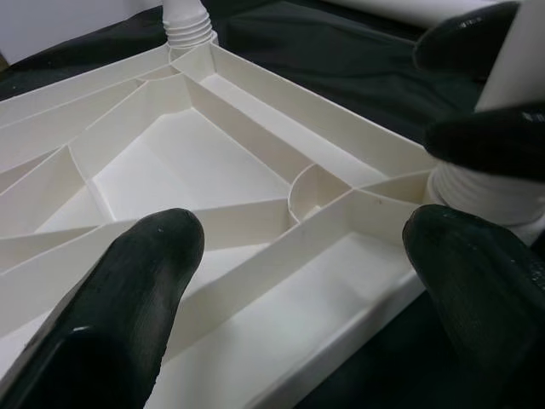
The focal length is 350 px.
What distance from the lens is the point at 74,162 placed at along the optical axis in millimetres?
240

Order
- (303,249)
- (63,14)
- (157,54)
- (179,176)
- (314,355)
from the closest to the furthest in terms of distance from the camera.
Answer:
(314,355), (303,249), (179,176), (157,54), (63,14)

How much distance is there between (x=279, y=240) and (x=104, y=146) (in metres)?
0.181

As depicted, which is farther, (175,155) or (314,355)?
(175,155)

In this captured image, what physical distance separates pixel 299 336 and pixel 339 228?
0.055 m

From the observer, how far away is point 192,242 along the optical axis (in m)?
0.093

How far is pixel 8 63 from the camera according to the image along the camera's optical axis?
0.430 m

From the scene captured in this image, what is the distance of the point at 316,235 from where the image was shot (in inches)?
6.43

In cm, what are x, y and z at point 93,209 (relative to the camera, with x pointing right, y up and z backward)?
(-12.1, -0.2, -22.9)

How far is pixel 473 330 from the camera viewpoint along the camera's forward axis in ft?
0.226

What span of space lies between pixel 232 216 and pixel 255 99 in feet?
0.514

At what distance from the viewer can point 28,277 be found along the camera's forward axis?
0.156m

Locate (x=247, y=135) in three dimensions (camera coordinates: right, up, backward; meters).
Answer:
(-0.021, 0.049, -0.247)

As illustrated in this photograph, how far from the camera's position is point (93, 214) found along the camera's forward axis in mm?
225

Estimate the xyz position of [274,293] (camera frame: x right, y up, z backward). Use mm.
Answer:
(-1, -41, -161)

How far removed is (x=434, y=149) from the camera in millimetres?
116

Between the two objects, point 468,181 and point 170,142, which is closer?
point 468,181

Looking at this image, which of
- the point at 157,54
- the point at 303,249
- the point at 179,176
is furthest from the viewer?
the point at 157,54

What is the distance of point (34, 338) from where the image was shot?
0.058 m

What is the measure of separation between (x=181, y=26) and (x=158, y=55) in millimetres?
36

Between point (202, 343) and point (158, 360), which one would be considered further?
point (202, 343)

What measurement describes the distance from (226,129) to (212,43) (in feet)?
0.342

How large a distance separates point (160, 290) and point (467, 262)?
0.064 metres
